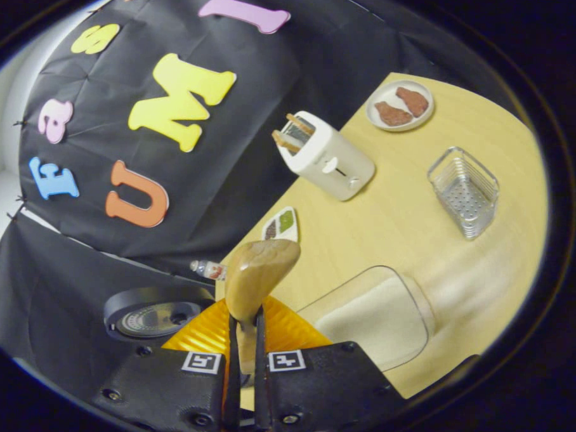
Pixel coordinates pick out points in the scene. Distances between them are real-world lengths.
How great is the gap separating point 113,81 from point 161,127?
344mm

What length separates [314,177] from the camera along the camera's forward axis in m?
0.402

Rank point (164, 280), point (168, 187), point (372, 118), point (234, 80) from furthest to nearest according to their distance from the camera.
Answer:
point (164, 280), point (168, 187), point (234, 80), point (372, 118)

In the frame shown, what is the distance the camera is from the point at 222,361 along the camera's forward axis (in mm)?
59

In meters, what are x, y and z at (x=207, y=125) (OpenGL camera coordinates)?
(-0.267, 0.367, -0.615)

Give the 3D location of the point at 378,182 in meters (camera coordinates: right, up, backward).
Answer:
(0.207, 0.083, -0.424)

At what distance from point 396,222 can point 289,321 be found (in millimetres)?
329

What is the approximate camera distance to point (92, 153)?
0.526 meters

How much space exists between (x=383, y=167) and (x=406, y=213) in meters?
0.143

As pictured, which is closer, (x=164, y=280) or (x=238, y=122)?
(x=238, y=122)

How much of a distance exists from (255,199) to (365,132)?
1.706 feet

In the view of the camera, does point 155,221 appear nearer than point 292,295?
No

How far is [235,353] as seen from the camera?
0.236 feet

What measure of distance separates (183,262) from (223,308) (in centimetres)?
98.1

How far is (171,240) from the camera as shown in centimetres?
84.8

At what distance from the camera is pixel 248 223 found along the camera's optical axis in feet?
2.958

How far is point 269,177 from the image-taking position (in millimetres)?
779

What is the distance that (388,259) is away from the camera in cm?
33.7

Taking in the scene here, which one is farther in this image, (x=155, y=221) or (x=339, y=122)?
(x=155, y=221)

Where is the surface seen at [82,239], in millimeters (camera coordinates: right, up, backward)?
(-955, -136, -593)

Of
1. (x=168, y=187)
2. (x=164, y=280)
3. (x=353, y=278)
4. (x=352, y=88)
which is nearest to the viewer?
(x=353, y=278)

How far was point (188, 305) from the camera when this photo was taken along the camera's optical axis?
351 mm

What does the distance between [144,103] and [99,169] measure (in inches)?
15.48
